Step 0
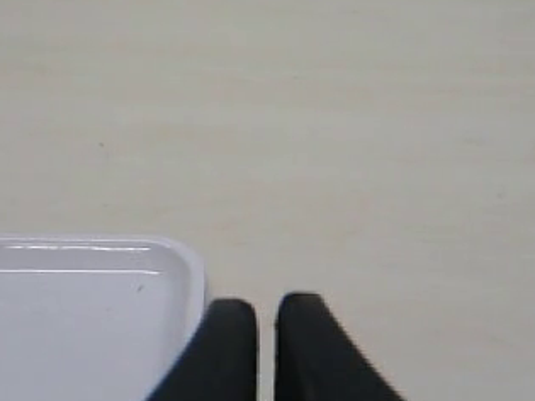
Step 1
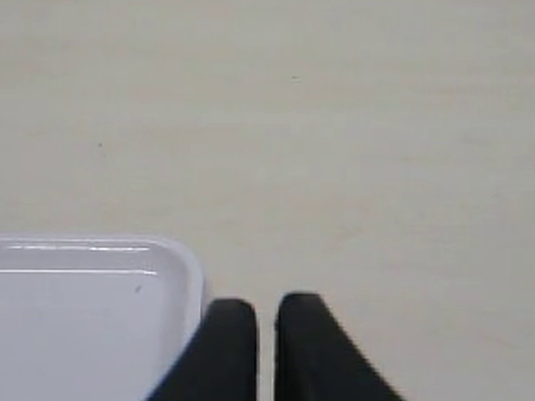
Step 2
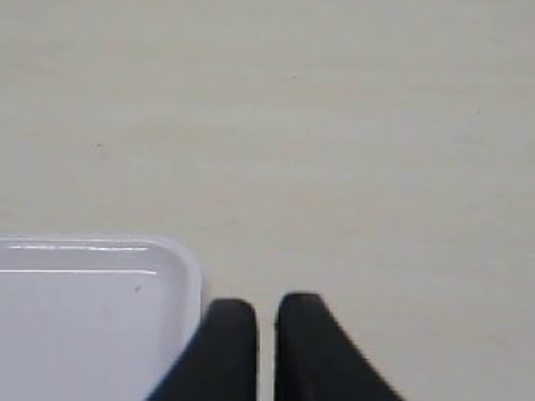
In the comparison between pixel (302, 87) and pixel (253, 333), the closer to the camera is pixel (253, 333).
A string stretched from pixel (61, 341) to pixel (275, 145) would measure 186 mm.
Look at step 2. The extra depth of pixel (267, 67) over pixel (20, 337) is 207 mm.
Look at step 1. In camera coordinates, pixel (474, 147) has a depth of 509 mm.
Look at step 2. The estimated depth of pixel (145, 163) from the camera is 483 mm.
